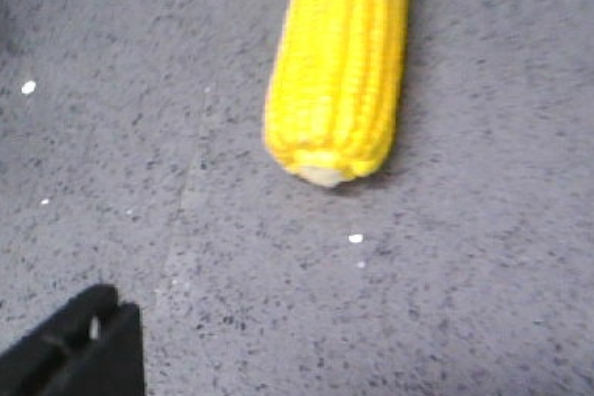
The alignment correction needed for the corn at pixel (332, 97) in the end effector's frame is 1.2 cm left and 2.0 cm down.
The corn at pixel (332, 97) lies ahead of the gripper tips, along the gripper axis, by 17.5 cm.
